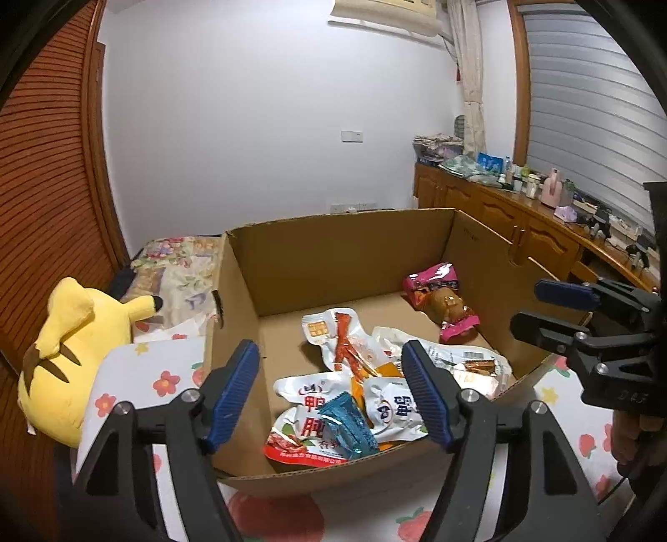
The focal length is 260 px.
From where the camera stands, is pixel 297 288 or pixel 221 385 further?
pixel 297 288

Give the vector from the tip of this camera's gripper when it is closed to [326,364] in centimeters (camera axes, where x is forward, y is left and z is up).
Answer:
(10.7, 0.4, -5.1)

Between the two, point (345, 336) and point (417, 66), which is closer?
point (345, 336)

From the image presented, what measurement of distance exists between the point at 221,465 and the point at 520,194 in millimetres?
1846

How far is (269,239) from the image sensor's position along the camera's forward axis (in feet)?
0.888

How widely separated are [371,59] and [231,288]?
6.823 ft

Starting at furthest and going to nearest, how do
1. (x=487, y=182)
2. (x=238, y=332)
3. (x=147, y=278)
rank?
(x=487, y=182)
(x=147, y=278)
(x=238, y=332)

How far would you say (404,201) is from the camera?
7.157 ft

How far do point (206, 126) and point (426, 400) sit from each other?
1.948 metres

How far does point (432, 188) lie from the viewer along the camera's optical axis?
1.842 m

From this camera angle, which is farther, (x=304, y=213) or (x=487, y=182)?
(x=304, y=213)

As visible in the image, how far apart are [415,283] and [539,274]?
0.168 m

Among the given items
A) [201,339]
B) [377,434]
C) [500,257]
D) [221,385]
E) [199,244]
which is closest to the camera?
[221,385]

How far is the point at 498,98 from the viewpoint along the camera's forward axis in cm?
126.5

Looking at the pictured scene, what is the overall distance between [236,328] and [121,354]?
218 millimetres

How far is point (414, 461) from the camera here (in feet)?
0.557

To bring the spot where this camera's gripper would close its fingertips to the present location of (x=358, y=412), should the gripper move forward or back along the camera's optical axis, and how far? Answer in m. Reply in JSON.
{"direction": "forward", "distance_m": 0.048}

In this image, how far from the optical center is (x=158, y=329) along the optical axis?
23.56 inches

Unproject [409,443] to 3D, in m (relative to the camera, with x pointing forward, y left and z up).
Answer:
(0.087, -0.033, -0.070)

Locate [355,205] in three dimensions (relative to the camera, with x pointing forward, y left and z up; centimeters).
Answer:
(208.6, -20.5, 59.5)

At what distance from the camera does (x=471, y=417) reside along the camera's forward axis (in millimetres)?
60

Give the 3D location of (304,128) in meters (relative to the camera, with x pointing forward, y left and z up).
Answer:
(1.628, 0.197, 1.073)

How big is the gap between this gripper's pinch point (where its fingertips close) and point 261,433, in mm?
97

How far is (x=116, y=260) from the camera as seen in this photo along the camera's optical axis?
811 millimetres

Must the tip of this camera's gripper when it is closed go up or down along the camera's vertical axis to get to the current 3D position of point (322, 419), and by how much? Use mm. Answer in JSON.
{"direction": "down", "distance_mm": 76}

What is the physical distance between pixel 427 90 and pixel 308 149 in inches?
45.70

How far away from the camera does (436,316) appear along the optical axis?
12.04 inches
